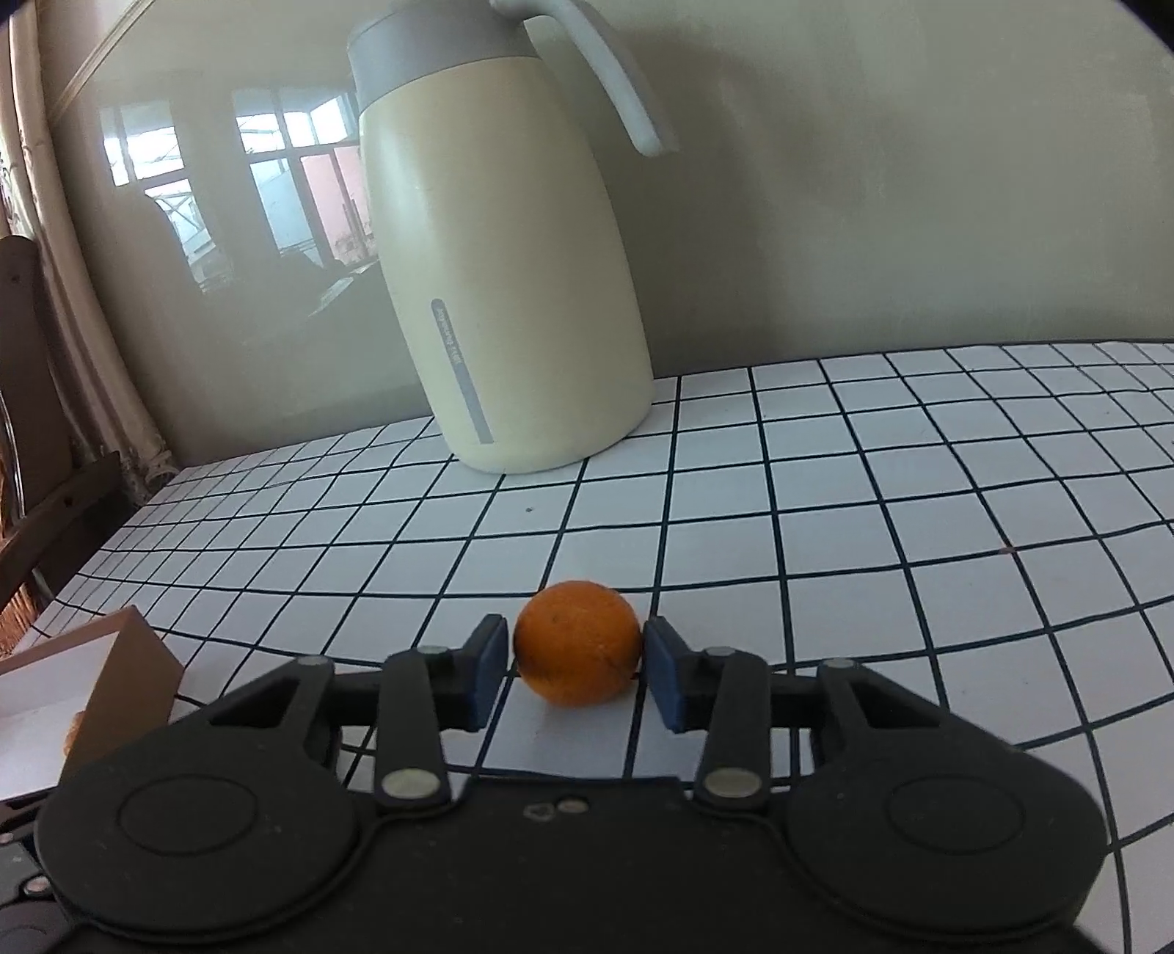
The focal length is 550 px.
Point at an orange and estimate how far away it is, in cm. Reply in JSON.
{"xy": [577, 637], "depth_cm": 13.4}
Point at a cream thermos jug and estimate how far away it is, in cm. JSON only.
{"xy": [503, 260], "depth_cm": 23.4}
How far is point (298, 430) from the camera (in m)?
0.497
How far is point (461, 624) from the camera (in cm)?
21.1
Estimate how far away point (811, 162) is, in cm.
28.1
